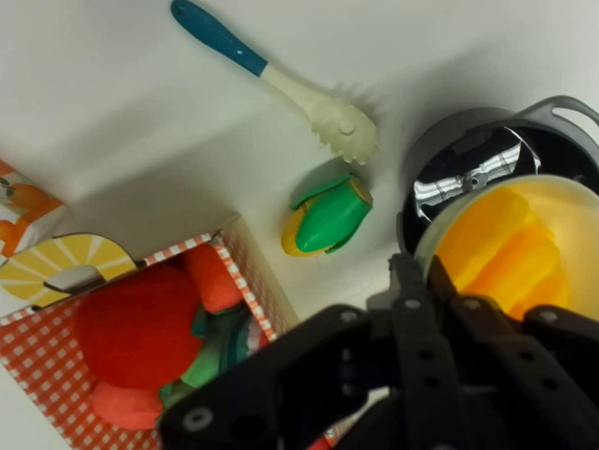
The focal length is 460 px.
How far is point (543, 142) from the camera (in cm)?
25.5
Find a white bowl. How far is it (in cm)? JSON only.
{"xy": [591, 250], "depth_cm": 19.0}
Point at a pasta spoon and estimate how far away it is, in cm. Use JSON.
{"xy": [301, 93], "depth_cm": 31.7}
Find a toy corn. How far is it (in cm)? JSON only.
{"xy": [331, 219], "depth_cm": 32.2}
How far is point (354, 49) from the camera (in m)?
0.311
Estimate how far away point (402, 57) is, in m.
0.312
